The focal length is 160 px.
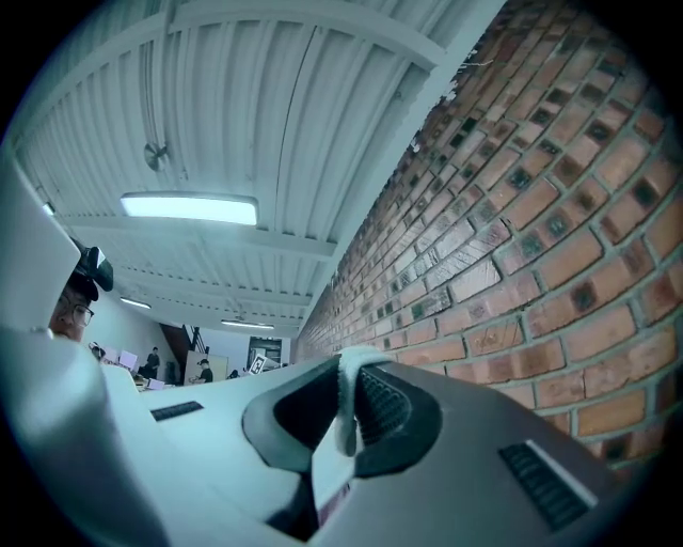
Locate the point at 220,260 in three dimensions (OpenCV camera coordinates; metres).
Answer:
(-1.665, -0.221, 1.820)

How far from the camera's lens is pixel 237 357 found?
5.11 m

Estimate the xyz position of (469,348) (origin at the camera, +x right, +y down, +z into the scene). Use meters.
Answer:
(0.257, 0.150, 0.272)

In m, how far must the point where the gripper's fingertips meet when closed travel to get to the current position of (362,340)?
0.68

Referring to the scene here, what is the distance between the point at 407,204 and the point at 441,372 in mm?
541

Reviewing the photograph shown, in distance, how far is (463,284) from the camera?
0.31m

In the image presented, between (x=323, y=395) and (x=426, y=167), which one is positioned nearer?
(x=323, y=395)

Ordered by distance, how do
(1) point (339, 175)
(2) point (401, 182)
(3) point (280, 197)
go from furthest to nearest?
1. (3) point (280, 197)
2. (1) point (339, 175)
3. (2) point (401, 182)

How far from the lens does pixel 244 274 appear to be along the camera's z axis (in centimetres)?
214.5

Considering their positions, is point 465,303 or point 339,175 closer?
point 465,303

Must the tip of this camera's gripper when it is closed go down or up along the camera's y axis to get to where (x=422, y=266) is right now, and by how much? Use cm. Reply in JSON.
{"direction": "up", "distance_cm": 8.3}

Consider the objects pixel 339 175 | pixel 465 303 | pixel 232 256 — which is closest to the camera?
pixel 465 303

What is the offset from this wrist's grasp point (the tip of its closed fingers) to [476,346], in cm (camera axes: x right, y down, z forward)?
(27.0, 8.8, 15.2)

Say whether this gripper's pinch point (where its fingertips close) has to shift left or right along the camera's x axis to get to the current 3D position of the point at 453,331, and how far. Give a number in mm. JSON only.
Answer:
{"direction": "right", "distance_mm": 252}

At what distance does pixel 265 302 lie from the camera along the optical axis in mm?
2675

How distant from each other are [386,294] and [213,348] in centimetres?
727.1

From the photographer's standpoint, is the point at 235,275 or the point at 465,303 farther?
the point at 235,275

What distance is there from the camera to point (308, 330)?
2387mm

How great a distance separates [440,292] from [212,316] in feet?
15.61

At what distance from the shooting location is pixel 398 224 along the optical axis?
1.920 feet

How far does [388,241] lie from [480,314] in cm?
44.1

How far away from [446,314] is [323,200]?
1.25 meters

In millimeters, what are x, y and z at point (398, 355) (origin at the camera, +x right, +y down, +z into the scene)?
(170, 254, 480)

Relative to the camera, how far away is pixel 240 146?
2.622ft

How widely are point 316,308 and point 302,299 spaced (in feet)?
3.28

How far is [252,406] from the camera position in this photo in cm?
4.7

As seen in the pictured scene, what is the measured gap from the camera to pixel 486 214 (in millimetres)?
269
